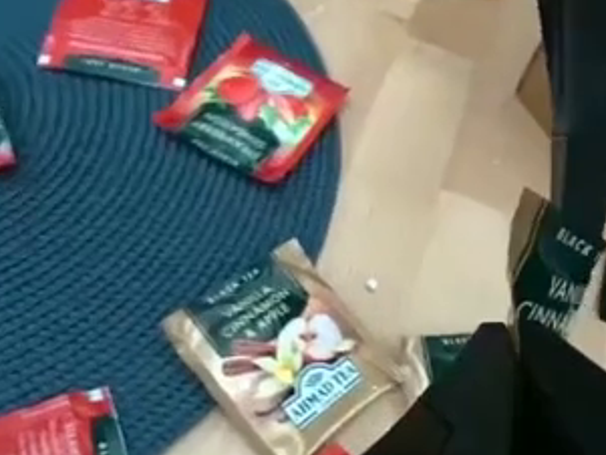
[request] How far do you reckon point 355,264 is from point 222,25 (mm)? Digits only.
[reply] 156
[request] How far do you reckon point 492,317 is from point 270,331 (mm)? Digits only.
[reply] 99
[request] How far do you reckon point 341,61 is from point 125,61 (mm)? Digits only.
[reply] 108
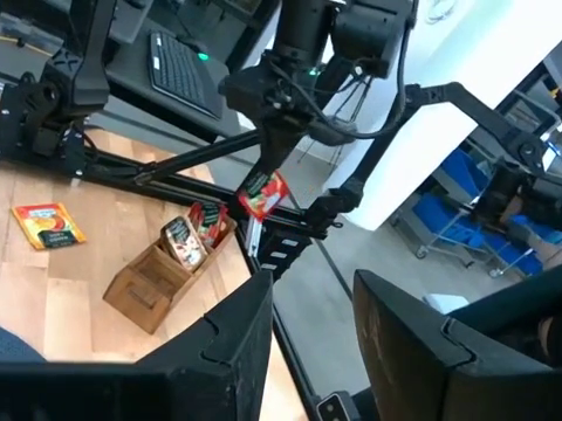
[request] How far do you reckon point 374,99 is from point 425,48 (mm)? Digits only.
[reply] 679
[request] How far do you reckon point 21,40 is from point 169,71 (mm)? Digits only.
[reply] 2194
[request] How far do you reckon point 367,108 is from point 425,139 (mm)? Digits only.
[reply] 735
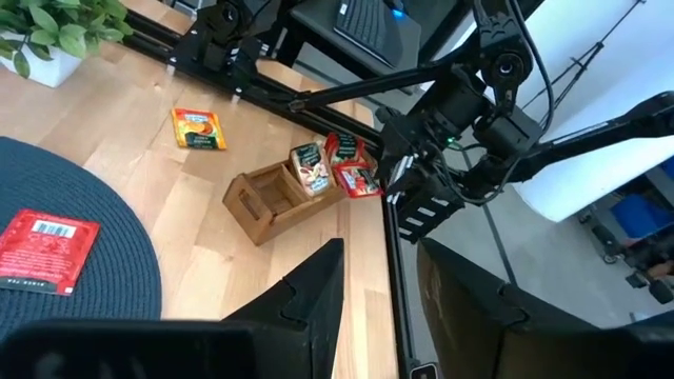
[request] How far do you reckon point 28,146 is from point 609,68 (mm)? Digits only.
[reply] 3695
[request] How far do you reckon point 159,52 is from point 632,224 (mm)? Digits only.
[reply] 3940
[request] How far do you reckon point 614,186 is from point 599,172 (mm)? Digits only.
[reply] 216
